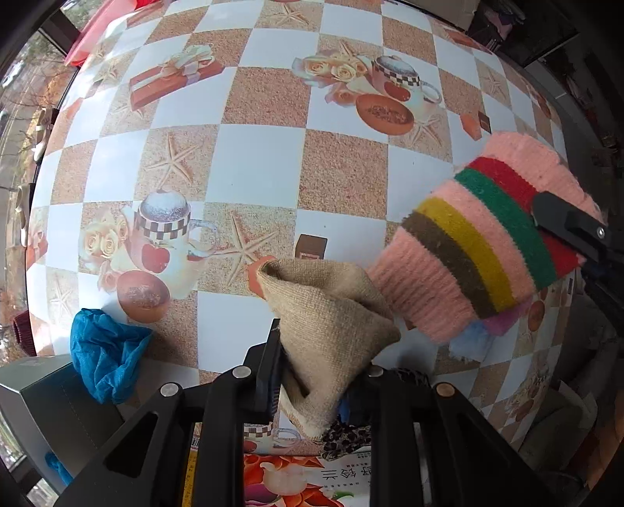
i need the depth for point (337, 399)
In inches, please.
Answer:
2.8 inches
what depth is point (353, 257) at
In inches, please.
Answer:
6.4 inches
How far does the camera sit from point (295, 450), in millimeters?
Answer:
168 millimeters
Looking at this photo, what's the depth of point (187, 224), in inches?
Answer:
5.9 inches
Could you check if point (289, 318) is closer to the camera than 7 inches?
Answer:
yep
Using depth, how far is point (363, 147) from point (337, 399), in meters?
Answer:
0.164 meters
